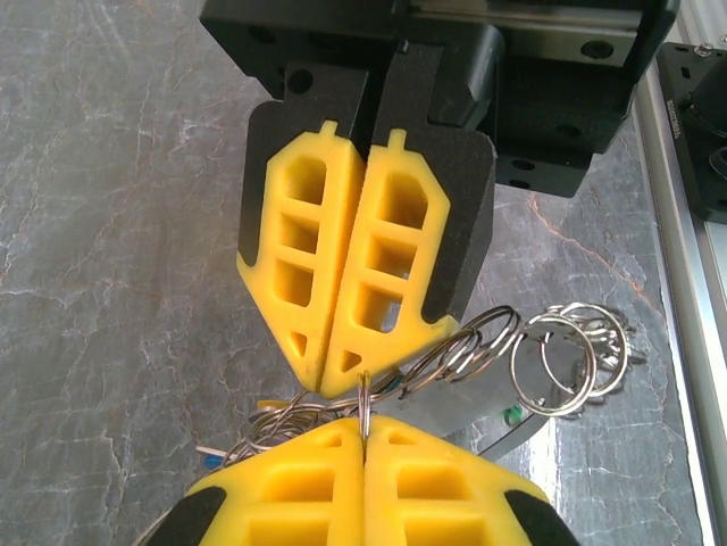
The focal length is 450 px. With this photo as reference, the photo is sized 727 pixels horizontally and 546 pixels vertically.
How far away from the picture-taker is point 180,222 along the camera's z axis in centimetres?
28.2

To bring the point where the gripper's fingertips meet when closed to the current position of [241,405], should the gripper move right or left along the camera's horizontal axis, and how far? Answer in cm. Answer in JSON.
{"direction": "left", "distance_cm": 6.0}

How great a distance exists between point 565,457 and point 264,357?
161 millimetres

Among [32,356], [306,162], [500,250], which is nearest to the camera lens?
[306,162]

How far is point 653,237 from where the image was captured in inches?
11.62

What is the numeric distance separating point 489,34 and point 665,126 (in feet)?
1.148

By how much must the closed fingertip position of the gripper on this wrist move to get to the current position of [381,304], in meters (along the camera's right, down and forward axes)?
(0.005, -0.027, 0.020)

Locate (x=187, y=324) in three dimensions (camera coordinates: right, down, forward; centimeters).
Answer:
(-9.4, 2.8, 24.6)

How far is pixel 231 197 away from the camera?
0.294 meters

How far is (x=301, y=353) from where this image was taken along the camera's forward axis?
110mm

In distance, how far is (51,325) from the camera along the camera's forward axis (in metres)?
0.242

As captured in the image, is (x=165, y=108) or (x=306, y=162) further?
(x=165, y=108)

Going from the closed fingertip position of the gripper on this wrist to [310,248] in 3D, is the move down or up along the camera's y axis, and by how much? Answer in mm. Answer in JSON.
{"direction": "up", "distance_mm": 41}

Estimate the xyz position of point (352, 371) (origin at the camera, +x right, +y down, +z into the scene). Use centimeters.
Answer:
(-0.1, 2.3, 10.5)

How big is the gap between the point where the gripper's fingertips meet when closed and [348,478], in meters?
0.027

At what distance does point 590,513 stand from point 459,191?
0.644ft

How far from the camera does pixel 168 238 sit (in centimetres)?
27.5

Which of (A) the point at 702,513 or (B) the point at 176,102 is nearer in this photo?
(A) the point at 702,513

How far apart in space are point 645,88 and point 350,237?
398mm

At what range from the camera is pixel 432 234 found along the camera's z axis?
93 mm

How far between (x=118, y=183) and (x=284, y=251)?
243 millimetres

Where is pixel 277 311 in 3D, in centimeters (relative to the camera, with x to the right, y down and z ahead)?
(-2.0, 0.9, 10.9)

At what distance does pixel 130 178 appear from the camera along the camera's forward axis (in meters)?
0.298

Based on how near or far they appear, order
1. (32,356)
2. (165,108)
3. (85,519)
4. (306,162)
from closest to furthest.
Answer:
(306,162) < (85,519) < (32,356) < (165,108)

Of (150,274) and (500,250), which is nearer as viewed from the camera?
(150,274)

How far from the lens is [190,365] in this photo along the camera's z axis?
23.5 centimetres
